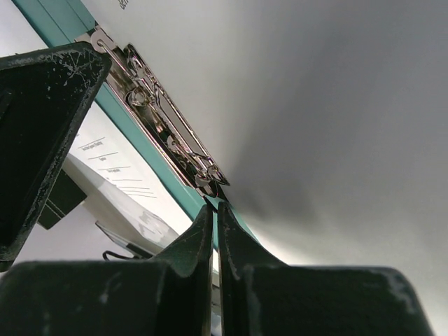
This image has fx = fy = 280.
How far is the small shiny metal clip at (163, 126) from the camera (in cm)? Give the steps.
Physical size ≈ 9.3 cm
Opposite edges: (95, 29), (213, 196)
Size in the image = √((213 − 95)² + (196 − 29)²) = 204 px
Distance = focal length × physical size ÷ size in the image = 280 × 9.3 ÷ 204 = 12.8 cm
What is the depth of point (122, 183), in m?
0.26
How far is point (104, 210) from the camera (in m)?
0.46
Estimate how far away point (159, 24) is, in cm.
8.7
